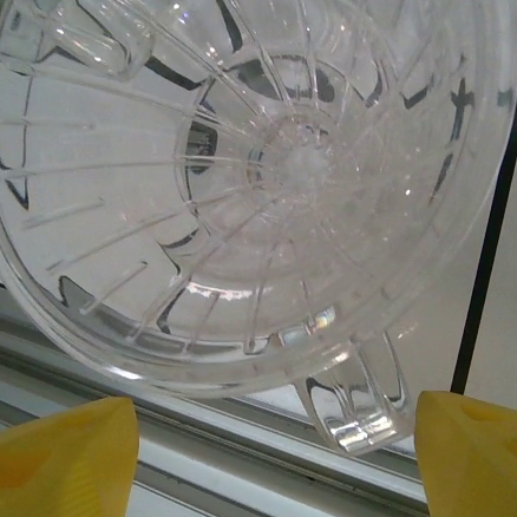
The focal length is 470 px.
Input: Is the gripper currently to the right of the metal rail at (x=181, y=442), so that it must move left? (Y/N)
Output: Y
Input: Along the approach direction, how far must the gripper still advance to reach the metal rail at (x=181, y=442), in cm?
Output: 4.9
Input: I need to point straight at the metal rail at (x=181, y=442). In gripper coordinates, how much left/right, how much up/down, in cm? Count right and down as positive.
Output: -3.2, 6.2
